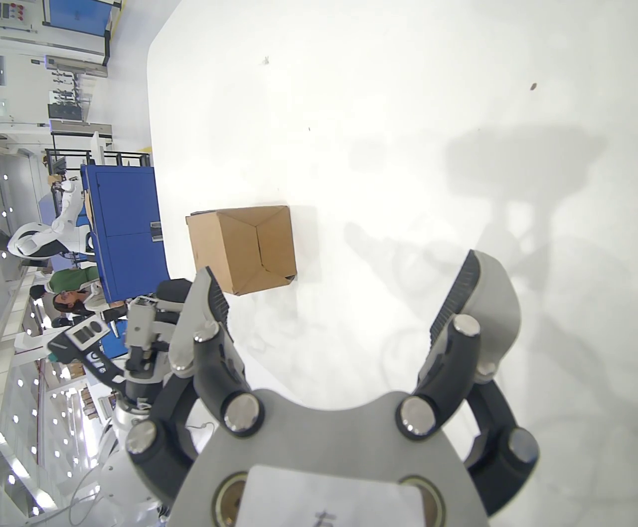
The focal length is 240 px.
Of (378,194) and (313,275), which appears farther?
(313,275)

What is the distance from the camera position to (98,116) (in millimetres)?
4155

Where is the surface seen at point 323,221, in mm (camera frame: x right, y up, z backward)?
(0, 30, -238)

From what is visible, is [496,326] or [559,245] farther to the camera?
[559,245]

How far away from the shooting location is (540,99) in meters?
0.120

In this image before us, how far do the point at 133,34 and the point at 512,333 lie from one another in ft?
15.861

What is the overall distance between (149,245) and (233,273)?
118.1cm

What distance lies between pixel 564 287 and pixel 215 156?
1.396 feet

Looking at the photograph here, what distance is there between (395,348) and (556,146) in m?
0.173

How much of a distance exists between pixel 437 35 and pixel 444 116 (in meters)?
0.052

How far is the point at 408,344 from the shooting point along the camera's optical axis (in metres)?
0.196

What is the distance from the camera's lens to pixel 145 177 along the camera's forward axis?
1066mm

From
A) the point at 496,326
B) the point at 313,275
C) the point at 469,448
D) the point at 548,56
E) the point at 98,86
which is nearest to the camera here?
the point at 496,326

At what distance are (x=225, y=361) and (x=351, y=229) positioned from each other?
0.163m

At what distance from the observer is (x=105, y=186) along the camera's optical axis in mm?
972

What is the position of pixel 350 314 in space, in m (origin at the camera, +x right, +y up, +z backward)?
(0.026, -0.061, -0.234)

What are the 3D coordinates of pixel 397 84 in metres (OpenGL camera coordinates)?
(0.052, 0.120, -0.169)

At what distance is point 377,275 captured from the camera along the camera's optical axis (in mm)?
206

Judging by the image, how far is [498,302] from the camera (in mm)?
75

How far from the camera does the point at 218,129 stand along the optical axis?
0.349m

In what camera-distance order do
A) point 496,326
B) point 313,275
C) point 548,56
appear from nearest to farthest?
1. point 496,326
2. point 548,56
3. point 313,275

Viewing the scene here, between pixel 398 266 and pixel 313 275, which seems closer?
pixel 398 266

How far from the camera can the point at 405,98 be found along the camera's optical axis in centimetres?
16.7
